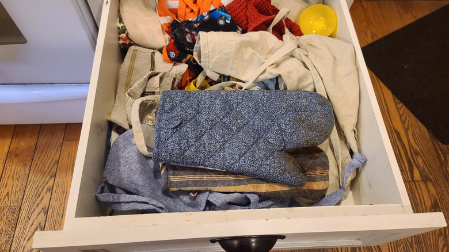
- distance from camera to the white drawer edge at pixel (234, 216)?
- 68.5 centimeters
- So how far away from us is the yellow plastic bowl at pixel (318, 20) in this picture?
- 102.3 centimeters
- How far away does the blue speckled oven mitt at pixel (240, 130) sit from the point where this was shot?
- 74.1 centimeters
- How far into the scene is the surface at (384, 91), counting from the camera?
- 142.1 centimeters
- How far is the surface at (227, 133) from me, looking through this camera?
- 73.4 centimeters
- Depth estimate for the surface at (175, 130), please.
- 72.9 centimeters
- 200 centimeters: is the surface at (140, 200) farther than that from the camera?
- no
